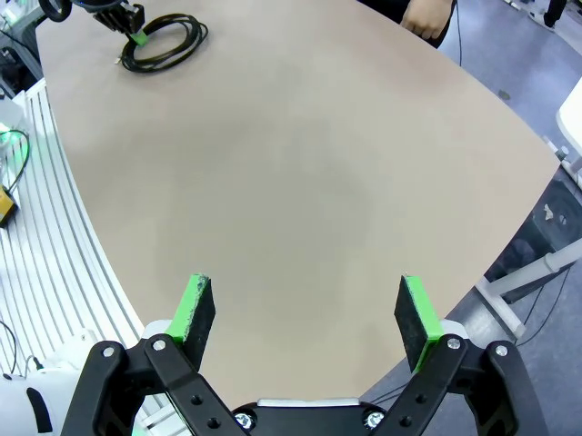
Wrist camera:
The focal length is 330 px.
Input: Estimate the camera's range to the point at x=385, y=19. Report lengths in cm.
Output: 50.5 centimeters
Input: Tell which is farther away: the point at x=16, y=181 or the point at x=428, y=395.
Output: the point at x=16, y=181
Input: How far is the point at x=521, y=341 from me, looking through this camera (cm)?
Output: 107.2 centimeters
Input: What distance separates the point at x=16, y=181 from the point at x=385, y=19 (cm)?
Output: 89.7 centimeters
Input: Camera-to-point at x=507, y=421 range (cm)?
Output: 6.5 centimeters
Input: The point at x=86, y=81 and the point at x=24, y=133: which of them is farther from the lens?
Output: the point at x=24, y=133
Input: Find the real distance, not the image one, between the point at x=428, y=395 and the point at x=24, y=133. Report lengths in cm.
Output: 99.5 centimeters
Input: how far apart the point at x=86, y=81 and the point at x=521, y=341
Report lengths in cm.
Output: 164.2 centimeters
